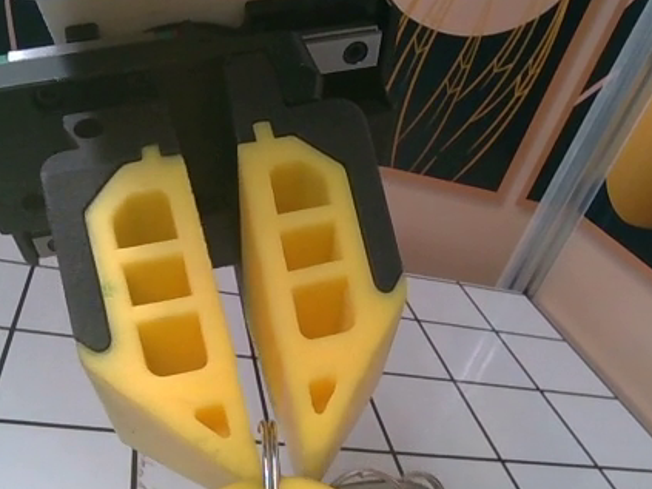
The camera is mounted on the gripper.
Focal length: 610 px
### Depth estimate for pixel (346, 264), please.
roughly 11.3 cm

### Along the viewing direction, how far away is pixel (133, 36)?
roughly 13.4 cm

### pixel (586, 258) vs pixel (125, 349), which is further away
pixel (586, 258)

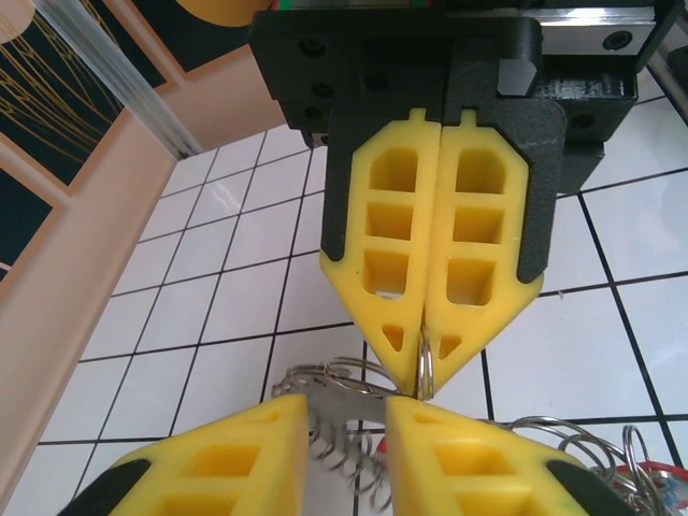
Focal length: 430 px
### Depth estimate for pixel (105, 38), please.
roughly 68.4 cm

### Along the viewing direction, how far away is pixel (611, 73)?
roughly 11.3 cm

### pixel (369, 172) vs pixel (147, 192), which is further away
pixel (147, 192)

